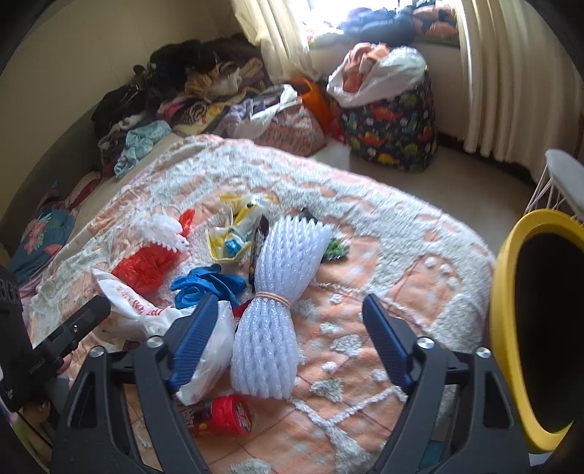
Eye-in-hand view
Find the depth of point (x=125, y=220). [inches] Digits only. 16.7
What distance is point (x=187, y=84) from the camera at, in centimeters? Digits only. 114.3
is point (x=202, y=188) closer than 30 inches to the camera Yep
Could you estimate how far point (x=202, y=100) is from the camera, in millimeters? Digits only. 1284
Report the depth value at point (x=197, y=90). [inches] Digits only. 47.2
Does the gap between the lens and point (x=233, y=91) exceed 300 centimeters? Nope
